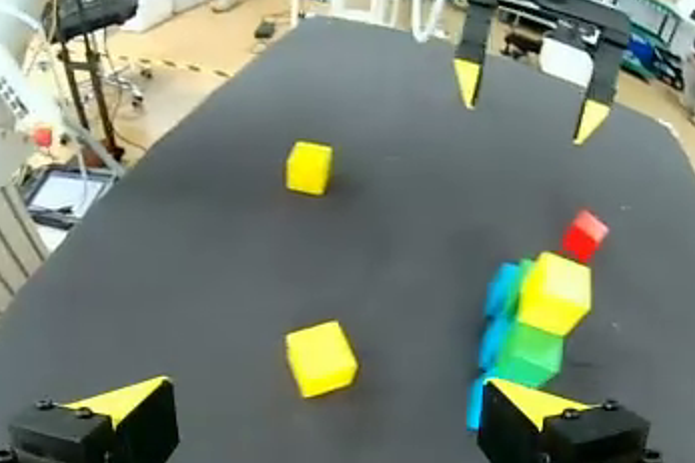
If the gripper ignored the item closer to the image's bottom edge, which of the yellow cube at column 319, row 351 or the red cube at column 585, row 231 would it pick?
the red cube
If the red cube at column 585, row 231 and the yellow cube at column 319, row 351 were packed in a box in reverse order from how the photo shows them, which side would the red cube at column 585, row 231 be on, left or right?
left
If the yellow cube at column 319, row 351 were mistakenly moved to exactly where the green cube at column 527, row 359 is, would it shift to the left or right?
right
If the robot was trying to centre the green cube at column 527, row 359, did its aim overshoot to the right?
no
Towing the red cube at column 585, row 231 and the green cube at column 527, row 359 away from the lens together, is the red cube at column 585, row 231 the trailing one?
no
